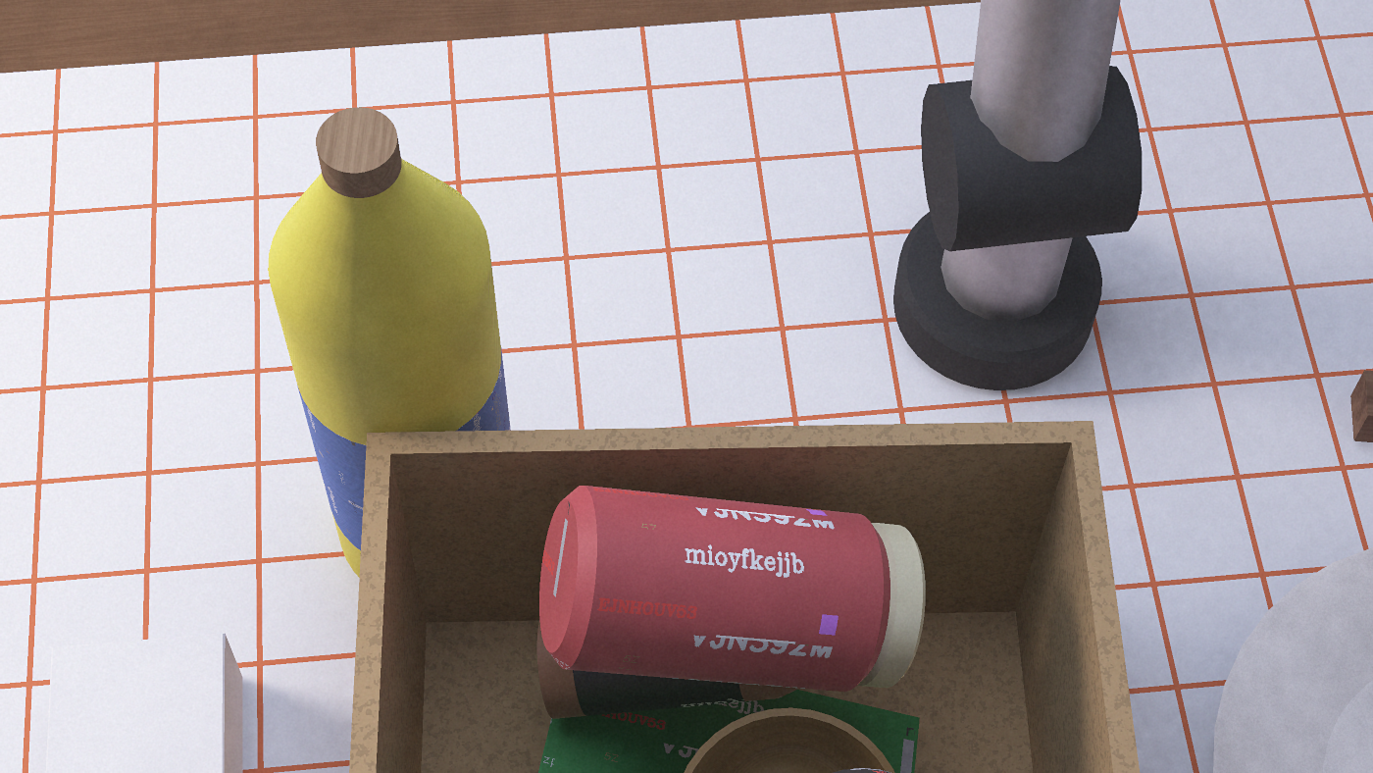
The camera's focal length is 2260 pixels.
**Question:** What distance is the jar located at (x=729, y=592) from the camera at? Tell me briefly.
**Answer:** It's 87.2cm away.

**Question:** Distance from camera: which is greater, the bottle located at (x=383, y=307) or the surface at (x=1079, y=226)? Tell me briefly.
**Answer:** That's the surface at (x=1079, y=226).

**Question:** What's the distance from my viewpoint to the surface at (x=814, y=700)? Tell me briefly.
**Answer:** I'd say 103.2cm.

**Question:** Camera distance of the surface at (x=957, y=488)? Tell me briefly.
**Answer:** The depth is 96.4cm.

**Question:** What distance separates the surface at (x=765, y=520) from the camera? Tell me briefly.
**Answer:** Depth: 89.3cm.

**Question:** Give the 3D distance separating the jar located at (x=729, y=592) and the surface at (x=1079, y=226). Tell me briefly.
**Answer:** Somewhere around 27.7cm.

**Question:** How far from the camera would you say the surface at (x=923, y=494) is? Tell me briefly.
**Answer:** Approximately 96.8cm.

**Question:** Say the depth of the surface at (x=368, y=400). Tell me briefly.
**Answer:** It's about 90.9cm away.

